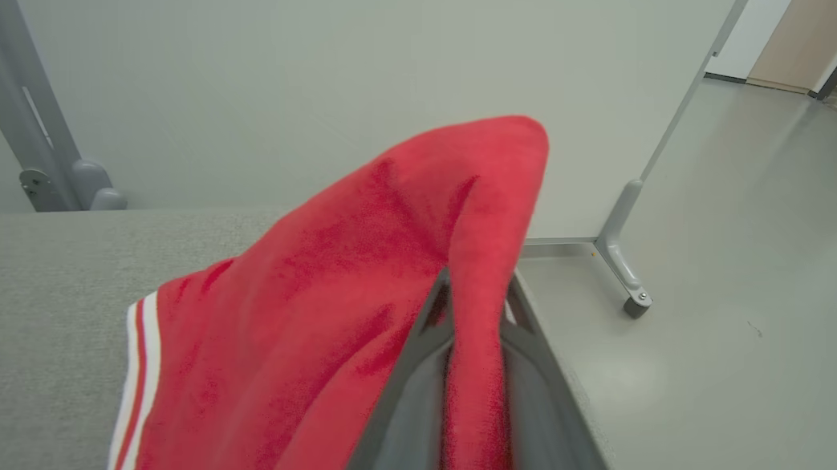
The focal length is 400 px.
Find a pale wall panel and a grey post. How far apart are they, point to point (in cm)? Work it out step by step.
Pale wall panel: at (308, 53), depth ≈ 53.2 cm
Grey post: at (29, 118), depth ≈ 48.2 cm
Gap in the image plane ≈ 36.4 cm
Depth gap = 53.2 − 48.2 = 5.0 cm
Total distance = √(gap in the image plane² + depth gap²) = √(36.4² + 5.0²) = 36.7 cm
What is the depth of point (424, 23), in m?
0.547
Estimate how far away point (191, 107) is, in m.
0.536
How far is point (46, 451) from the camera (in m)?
0.180
